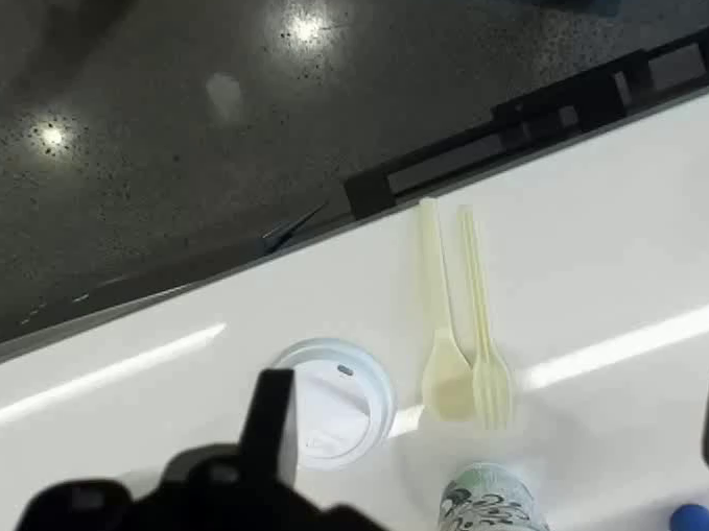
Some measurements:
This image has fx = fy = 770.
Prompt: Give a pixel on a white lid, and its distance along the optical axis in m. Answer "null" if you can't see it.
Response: (347, 406), 0.494 m

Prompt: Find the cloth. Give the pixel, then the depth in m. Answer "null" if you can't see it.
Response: null

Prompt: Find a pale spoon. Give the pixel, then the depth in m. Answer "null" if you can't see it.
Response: (445, 364), 0.499 m

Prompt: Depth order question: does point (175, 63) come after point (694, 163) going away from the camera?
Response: Yes

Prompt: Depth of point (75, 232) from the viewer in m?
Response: 1.405

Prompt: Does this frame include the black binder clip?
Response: No

